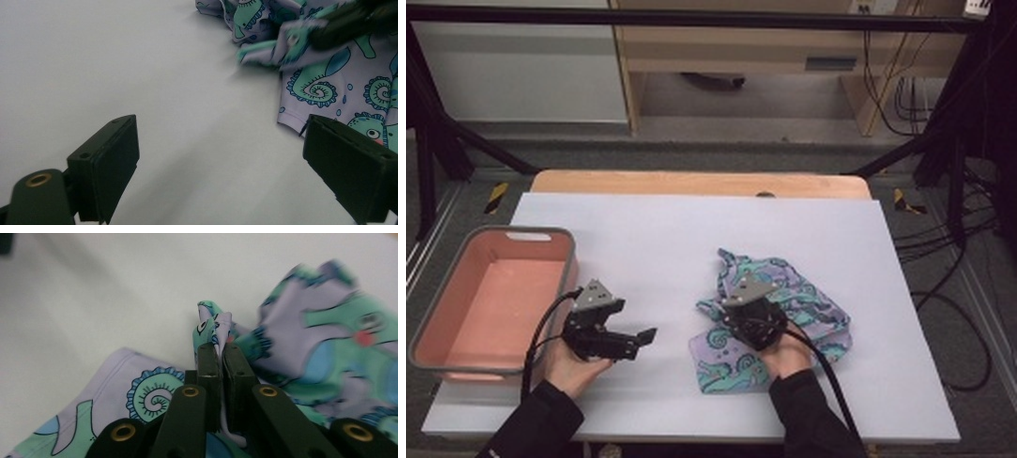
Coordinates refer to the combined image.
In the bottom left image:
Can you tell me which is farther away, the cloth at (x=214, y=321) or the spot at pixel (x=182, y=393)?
The cloth at (x=214, y=321)
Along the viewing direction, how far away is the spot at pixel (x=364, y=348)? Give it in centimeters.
Around 10.5 cm
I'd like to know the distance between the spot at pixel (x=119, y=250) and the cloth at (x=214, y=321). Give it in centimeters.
Around 13.5 cm
